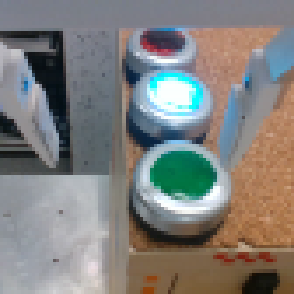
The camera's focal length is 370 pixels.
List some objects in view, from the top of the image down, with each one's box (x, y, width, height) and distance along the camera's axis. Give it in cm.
round silver push light: [126, 28, 70, 56]; 34.1 cm
cork-topped box: [122, 28, 172, 245]; 27.7 cm
round silver push light: [130, 70, 84, 70]; 28.7 cm
round silver push light: [130, 140, 101, 98]; 23.8 cm

